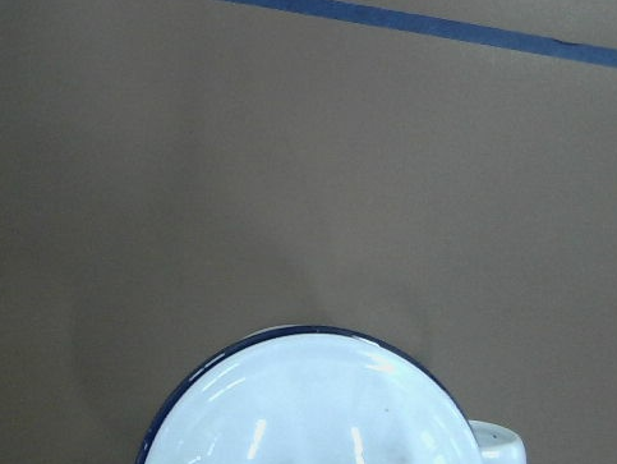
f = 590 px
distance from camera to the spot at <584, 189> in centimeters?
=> 30.4 cm
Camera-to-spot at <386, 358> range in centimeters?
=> 18.8 cm
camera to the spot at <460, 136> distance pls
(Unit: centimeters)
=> 30.1 cm
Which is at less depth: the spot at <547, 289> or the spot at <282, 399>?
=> the spot at <282, 399>
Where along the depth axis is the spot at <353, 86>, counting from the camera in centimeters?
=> 29.8 cm
